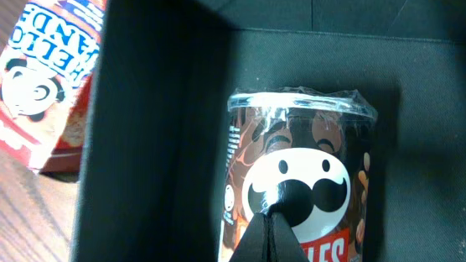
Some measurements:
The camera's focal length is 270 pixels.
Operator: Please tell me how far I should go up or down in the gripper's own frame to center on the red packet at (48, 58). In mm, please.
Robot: Up by 47 millimetres
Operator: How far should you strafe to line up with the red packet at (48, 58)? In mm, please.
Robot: Left by 119 millimetres
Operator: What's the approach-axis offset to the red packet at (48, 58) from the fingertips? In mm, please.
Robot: Approx. 79 millimetres
